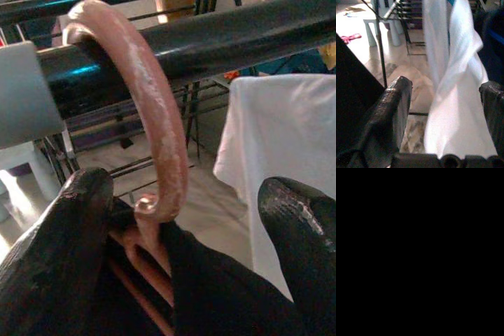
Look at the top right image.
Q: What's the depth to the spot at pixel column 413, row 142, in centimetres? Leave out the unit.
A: 80.8
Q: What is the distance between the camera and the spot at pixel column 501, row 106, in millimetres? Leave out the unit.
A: 69
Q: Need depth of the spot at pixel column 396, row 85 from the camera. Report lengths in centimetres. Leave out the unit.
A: 8.2
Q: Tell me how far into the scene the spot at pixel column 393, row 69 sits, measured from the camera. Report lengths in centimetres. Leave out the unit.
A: 107.8
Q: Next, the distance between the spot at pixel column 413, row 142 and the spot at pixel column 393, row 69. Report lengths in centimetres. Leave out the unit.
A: 51.8
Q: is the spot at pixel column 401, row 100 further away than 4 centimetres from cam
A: Yes
